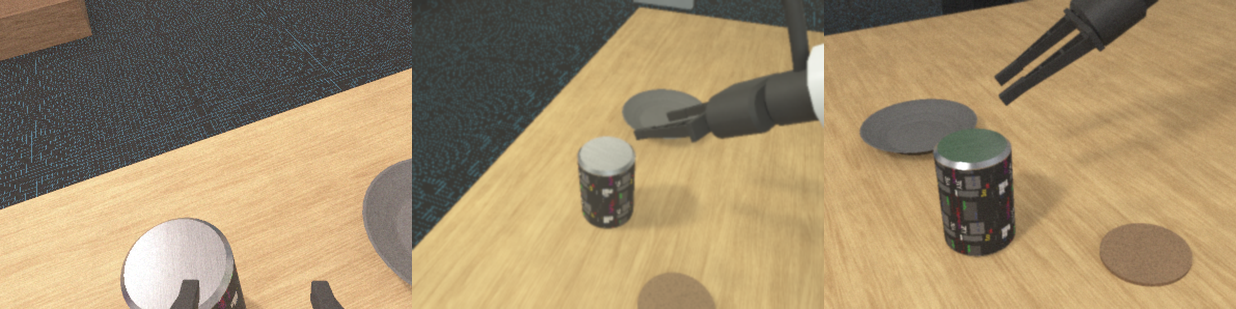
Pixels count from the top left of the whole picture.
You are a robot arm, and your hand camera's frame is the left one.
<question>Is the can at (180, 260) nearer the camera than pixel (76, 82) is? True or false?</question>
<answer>true</answer>
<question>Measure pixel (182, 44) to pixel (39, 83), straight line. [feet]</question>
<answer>2.5 feet</answer>
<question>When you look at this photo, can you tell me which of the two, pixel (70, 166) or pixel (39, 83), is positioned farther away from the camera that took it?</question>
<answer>pixel (39, 83)</answer>
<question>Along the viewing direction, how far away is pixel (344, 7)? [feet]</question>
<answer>6.7 feet</answer>
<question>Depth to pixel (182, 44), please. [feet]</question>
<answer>6.7 feet</answer>
